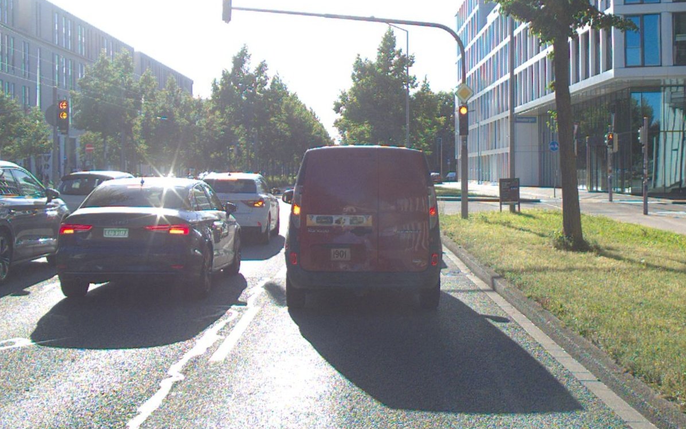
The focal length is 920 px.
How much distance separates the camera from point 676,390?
238 inches

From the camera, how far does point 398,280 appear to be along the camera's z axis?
9.88m

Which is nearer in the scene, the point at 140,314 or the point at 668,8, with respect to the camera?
the point at 140,314

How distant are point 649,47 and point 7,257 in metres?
45.6

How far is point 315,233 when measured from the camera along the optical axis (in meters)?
9.95

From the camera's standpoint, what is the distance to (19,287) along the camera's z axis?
40.9 feet

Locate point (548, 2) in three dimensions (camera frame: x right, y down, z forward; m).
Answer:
(3.56, -3.50, 15.76)

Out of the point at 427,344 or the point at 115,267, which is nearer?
the point at 427,344

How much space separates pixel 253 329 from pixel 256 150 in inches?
2746

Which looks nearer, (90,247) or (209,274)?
(90,247)

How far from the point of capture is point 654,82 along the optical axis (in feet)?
175

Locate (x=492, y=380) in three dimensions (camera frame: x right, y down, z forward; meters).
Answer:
(1.12, 1.17, 6.90)

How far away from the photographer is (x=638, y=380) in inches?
254

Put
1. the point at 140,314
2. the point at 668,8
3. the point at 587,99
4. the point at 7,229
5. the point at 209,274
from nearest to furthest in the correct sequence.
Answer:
the point at 140,314
the point at 209,274
the point at 7,229
the point at 668,8
the point at 587,99

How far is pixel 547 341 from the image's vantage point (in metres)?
8.61

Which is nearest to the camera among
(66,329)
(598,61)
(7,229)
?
(66,329)

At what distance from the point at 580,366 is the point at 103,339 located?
4.26 metres

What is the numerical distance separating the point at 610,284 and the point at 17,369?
277 inches

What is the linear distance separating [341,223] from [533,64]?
2701 inches

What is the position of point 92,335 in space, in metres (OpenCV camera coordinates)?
(-2.33, 1.07, 8.78)

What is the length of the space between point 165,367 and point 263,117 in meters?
65.2

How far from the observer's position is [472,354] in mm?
7683

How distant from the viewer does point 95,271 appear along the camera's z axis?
1050 cm
